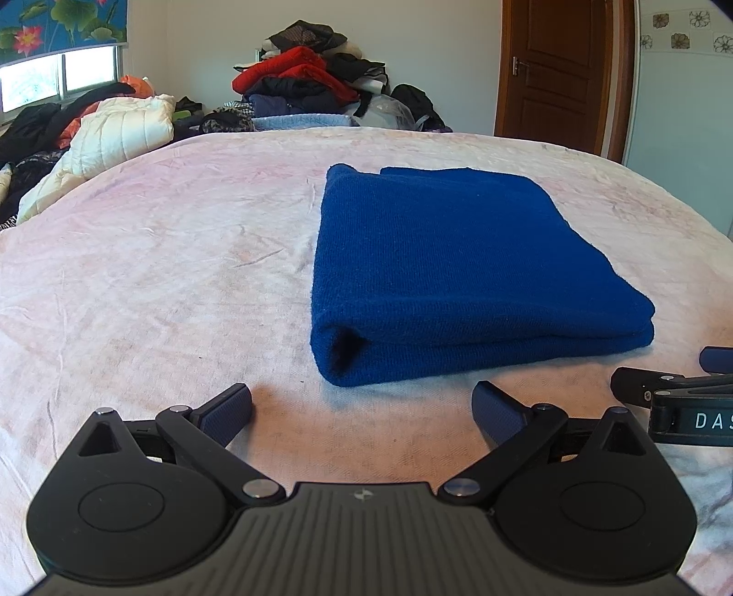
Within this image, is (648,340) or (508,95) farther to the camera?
(508,95)

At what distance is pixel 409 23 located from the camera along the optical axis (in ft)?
5.60

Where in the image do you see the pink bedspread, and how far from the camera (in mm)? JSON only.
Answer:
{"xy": [160, 284], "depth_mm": 215}

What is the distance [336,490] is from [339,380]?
0.09 m

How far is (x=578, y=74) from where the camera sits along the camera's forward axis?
65.48 inches

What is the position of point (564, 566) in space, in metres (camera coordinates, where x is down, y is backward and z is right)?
(0.041, -0.034, 0.031)

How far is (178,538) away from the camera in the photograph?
0.04m

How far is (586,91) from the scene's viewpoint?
172.5cm

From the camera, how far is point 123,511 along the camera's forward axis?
1.72 inches

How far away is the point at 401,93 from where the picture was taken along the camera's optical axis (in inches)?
75.99

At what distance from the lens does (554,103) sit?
1.85 m

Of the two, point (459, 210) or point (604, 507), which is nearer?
point (604, 507)

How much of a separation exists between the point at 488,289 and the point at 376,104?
6.333 ft

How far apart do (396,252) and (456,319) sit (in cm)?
6.3

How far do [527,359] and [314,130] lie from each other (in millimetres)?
692

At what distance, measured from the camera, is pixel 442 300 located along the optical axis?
0.16 m

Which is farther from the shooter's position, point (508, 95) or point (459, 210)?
point (508, 95)

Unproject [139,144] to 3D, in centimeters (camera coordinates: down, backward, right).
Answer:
(-36.8, -60.0, -51.2)
